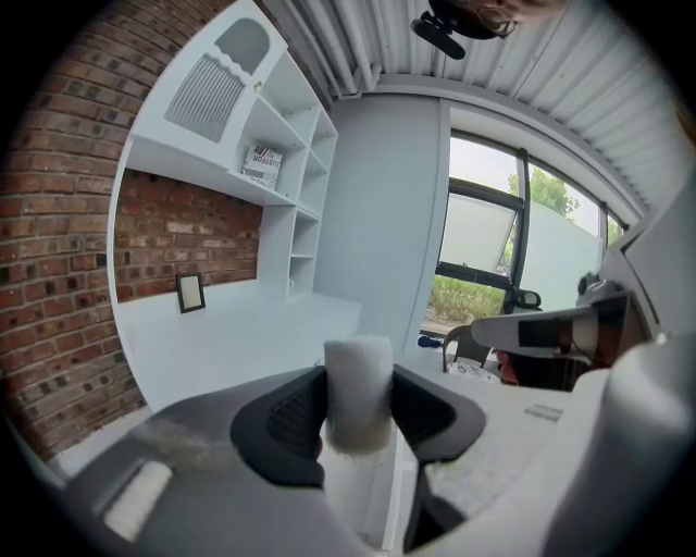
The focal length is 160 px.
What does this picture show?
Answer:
A fisheye view of a room with a brick wall, a white desk and shelving unit, and large windows, with a gripper holding a fuzzy white cylindrical object in the foreground.
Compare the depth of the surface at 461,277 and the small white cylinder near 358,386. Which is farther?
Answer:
surface at 461,277
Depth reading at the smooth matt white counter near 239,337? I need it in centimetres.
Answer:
44.3
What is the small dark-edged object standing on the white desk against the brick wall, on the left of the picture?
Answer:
A small picture frame
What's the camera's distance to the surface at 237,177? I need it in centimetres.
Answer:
41.0
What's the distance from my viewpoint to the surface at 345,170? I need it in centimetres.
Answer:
119.3
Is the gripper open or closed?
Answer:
It is partly open, with its black fingers closed around something.
